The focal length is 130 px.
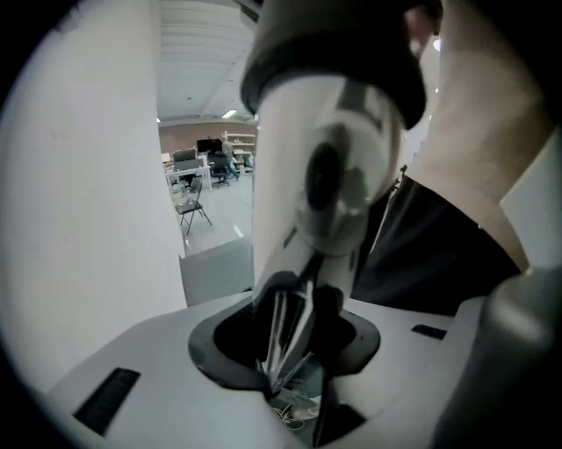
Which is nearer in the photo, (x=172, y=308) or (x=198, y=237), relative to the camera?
(x=172, y=308)

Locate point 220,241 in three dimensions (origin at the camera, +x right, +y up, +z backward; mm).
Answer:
(-915, -257, -1899)

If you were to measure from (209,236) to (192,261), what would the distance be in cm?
83.1

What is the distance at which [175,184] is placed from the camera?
3159 millimetres

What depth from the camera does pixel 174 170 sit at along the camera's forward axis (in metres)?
2.608

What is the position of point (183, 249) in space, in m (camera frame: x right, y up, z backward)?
(-1.335, -0.342, -1.568)

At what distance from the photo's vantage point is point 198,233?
1.959 metres

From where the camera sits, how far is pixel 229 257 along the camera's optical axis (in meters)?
1.312

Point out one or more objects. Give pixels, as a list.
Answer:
- pale wand (276,338)

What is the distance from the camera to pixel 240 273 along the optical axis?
3.839 ft

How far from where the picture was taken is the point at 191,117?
3.346 meters

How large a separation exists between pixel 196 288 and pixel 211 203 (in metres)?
2.344

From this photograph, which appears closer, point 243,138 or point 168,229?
point 168,229

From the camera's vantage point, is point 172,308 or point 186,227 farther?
point 186,227

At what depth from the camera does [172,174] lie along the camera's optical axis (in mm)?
2591

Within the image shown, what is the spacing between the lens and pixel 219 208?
2707 mm

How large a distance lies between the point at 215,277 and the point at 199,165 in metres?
3.141

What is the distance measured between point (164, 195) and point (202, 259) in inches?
34.26
